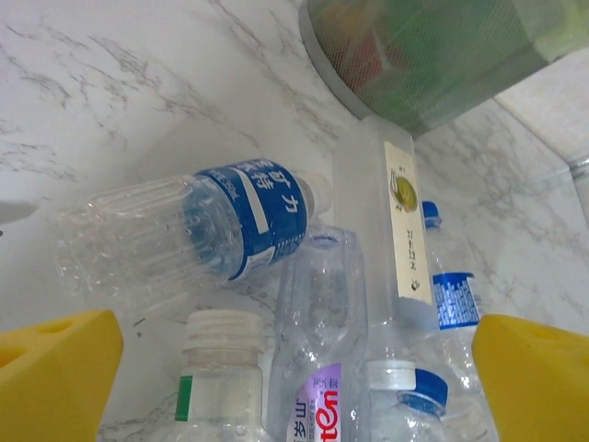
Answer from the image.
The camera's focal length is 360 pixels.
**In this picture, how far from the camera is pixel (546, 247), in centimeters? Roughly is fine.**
53

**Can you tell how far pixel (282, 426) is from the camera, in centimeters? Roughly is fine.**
19

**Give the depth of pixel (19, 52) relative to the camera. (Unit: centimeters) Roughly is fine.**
21

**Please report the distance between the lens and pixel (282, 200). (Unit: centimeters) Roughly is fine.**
19

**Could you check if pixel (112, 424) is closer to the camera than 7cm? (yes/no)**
No.

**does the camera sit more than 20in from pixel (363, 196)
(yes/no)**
No.

